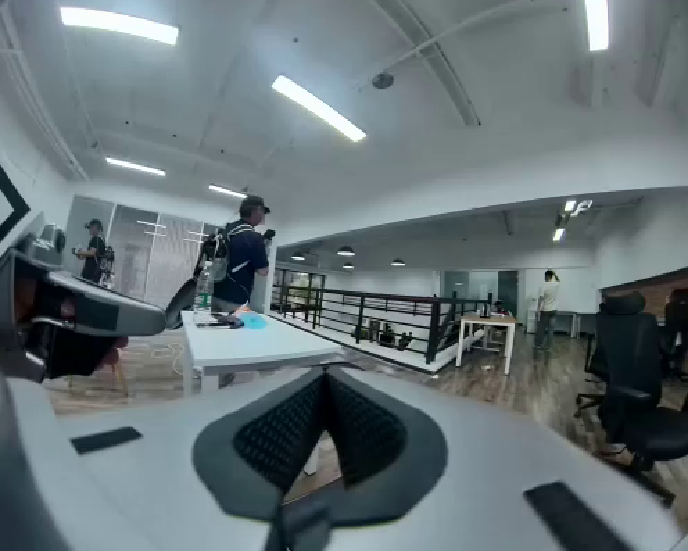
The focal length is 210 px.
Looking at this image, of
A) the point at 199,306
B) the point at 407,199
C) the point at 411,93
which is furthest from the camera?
the point at 407,199

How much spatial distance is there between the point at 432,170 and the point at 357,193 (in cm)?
158.1

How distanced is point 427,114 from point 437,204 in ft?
4.53

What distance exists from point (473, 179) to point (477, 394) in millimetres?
2686

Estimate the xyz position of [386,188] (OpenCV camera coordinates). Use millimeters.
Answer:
(785, -1570, 3583)

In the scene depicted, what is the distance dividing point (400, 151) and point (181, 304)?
3919 mm

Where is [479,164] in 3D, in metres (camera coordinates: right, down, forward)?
(1.924, -1.513, 2.467)

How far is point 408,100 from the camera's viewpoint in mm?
2369

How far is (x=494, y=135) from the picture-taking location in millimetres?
2272

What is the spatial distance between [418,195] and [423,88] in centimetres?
156.5

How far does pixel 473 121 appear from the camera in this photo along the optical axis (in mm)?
2398

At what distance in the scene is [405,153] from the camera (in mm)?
3271

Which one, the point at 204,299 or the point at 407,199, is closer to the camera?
the point at 204,299

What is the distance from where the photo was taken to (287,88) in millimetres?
1585

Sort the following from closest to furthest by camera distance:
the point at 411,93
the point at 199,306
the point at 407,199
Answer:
the point at 199,306
the point at 411,93
the point at 407,199

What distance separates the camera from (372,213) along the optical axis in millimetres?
3785

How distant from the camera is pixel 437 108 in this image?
240.8cm

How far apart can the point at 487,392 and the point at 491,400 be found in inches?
8.46

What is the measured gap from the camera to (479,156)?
2457 millimetres

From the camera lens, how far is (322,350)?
0.88 meters

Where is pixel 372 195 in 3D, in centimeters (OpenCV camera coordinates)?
(55.7, -151.9, 379.6)
